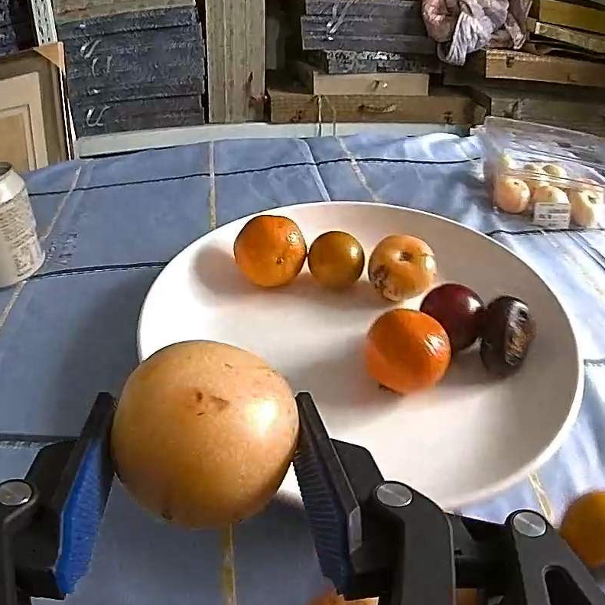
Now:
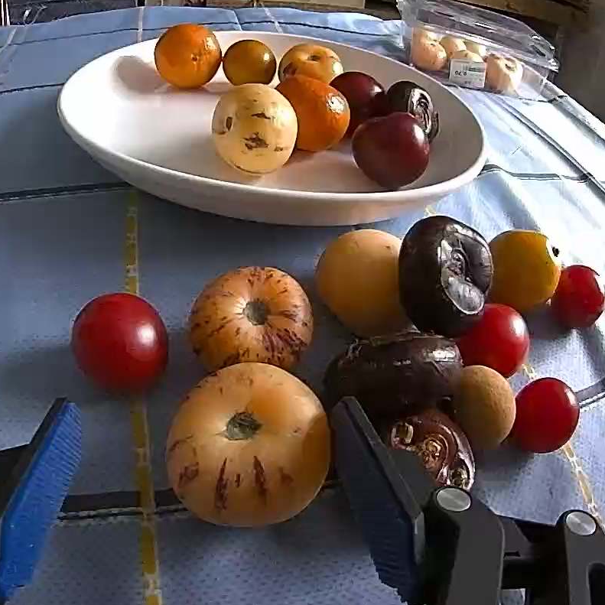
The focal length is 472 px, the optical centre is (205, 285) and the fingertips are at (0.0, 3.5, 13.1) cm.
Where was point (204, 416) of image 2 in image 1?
out of view
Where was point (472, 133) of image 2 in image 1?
[566, 341]
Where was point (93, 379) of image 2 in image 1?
out of view
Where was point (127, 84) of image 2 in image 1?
[208, 284]
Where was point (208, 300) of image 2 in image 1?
out of view
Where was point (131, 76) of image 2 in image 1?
[211, 272]
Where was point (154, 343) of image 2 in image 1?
out of view
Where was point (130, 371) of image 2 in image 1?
out of view
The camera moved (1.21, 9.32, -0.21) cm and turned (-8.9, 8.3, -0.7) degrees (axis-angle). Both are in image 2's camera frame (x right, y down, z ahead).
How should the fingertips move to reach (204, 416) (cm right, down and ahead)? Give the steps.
In image 1: out of view, so can't triangulate
Estimated depth: about 12.1 cm
Right of the camera = (x - centre x) * depth / focal length = (204 - 205) * 12.1 / 472 = 0.0 cm
Down from the camera = (y - centre y) * depth / focal length = (416 - 285) * 12.1 / 472 = 3.4 cm
Offset = (right, down, depth) - fingertips = (0.0, 3.4, 12.1) - (0.0, 3.5, 13.1) = (0.0, -0.1, -1.0) cm
Between the fingers? yes
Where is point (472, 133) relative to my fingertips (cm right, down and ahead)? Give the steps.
In image 1: (566, 341)
Lens distortion: too large to triangulate
Estimated depth: about 23.8 cm
Right of the camera: about 15.9 cm
Down from the camera: about -9.1 cm
Offset = (right, down, depth) - fingertips = (15.9, -9.1, 23.8) - (0.0, 3.5, 13.1) = (15.9, -12.6, 10.7) cm
Between the fingers? no
